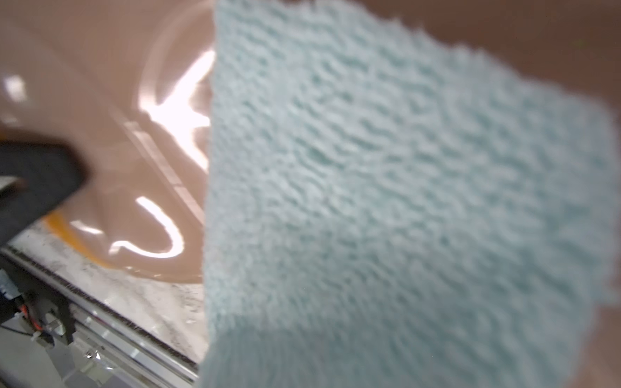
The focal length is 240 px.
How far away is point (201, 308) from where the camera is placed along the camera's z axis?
0.585 ft

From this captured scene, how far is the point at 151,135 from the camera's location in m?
0.081

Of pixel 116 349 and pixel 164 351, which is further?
pixel 116 349

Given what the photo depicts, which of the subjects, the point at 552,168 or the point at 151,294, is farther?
the point at 151,294

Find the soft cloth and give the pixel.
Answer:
(393, 200)

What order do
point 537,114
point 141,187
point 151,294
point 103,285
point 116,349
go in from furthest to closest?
point 116,349 → point 103,285 → point 151,294 → point 141,187 → point 537,114

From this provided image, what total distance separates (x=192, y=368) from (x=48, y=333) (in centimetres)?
20.8

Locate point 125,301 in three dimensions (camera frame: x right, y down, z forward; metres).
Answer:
(-0.171, 0.093, 0.218)

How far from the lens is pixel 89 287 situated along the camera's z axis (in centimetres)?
23.4

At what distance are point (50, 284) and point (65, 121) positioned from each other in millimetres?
294

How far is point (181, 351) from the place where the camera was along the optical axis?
0.211 meters

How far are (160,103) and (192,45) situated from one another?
2.1 centimetres

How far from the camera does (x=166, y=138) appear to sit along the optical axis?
0.263 ft

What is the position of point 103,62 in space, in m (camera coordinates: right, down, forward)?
(-0.064, -0.038, 0.073)

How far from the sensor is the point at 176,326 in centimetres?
20.0

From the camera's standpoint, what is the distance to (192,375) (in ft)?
0.692

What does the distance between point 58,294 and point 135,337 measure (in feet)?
0.350

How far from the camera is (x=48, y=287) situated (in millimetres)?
255
